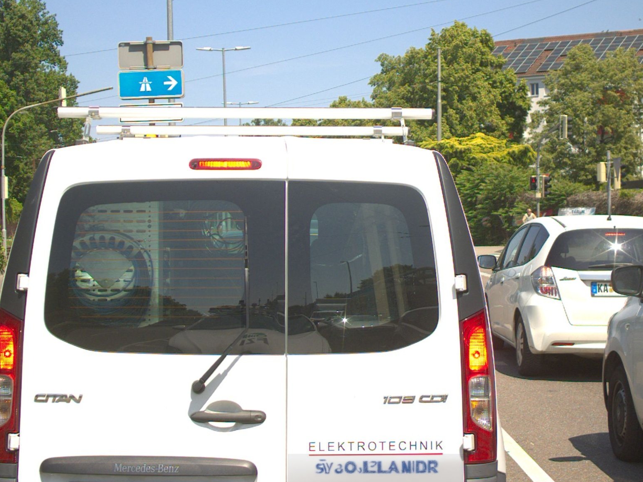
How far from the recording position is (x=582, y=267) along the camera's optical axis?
43.6ft

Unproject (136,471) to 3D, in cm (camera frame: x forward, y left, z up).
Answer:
(442, 58, -71)

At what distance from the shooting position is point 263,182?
14.7 feet

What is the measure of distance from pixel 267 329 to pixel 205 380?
25 centimetres

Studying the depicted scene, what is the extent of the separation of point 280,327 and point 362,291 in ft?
3.26

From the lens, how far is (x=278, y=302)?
14.4 ft

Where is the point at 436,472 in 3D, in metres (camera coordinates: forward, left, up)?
(4.43, -0.36, -0.72)

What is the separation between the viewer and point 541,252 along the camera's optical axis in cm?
1369

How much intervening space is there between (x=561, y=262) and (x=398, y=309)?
8531 mm

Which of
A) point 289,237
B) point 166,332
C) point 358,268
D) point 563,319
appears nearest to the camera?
point 289,237

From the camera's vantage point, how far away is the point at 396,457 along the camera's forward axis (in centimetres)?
443

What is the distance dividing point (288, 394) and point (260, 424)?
13 cm

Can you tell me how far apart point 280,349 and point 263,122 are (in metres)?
0.84

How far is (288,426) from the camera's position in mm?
4445

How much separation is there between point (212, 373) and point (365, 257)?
33.9 inches

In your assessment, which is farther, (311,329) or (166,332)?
(166,332)

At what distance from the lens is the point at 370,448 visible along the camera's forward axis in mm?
4426

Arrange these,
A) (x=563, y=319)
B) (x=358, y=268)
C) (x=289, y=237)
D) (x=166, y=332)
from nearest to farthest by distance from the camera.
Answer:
(x=289, y=237)
(x=166, y=332)
(x=358, y=268)
(x=563, y=319)

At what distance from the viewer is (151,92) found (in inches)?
1033

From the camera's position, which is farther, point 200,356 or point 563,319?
point 563,319

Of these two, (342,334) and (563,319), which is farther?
(563,319)

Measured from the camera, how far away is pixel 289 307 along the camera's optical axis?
4.38 metres

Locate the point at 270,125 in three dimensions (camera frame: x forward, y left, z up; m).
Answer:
(4.67, 0.17, 0.38)
